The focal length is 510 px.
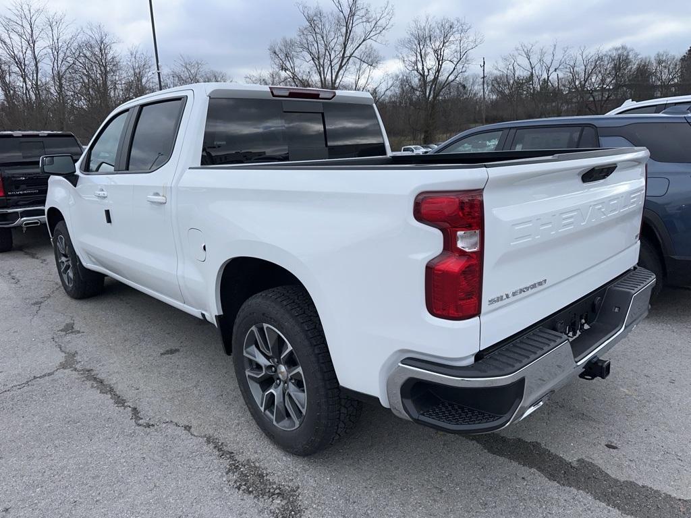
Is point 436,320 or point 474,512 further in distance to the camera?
point 474,512

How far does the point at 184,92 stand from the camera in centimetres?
342

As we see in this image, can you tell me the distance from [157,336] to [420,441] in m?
2.65

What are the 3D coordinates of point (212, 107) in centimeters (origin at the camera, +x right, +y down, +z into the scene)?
(-87, -99, 329)

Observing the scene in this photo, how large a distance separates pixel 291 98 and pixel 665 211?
125 inches

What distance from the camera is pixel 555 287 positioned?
2.24 meters

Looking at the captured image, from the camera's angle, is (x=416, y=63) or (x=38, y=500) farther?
(x=416, y=63)

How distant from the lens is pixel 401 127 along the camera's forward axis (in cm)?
4400

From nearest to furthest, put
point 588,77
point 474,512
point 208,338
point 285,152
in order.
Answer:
point 474,512 < point 285,152 < point 208,338 < point 588,77

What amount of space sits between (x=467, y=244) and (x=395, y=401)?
708 millimetres

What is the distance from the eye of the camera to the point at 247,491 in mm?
2457

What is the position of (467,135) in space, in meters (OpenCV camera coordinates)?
(1.36, -1.37, 5.60)

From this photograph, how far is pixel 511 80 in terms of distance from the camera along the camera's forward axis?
49719 millimetres

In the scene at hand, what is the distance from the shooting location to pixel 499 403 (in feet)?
6.36

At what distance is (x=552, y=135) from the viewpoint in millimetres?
5078

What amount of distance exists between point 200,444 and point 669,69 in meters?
56.3

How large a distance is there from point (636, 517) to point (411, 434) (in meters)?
1.13

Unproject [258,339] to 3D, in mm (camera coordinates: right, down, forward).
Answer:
(-474, 437, 2738)

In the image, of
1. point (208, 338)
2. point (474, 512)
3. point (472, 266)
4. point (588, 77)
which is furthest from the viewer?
point (588, 77)

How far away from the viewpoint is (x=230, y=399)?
3.34 metres

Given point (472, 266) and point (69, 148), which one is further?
point (69, 148)

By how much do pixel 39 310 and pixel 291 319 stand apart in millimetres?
4141

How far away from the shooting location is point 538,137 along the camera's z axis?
16.9 ft
